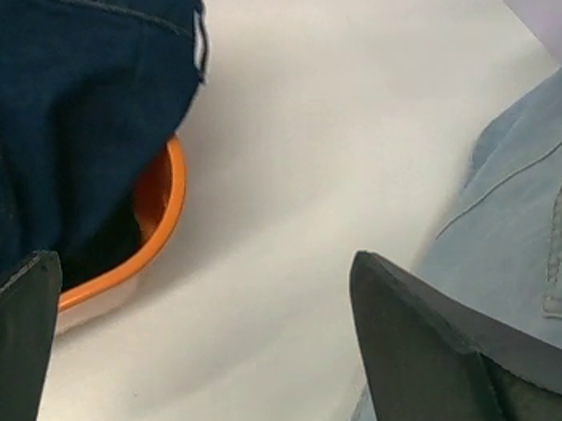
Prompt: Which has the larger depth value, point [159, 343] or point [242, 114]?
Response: point [242, 114]

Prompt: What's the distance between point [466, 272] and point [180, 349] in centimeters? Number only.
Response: 23.3

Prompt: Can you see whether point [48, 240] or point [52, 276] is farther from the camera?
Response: point [48, 240]

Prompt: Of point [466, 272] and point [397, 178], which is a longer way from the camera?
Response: point [397, 178]

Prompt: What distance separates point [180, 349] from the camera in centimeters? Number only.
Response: 51.0

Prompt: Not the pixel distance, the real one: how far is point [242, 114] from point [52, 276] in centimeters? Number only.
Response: 46.3

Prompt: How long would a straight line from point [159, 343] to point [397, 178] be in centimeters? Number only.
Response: 26.4

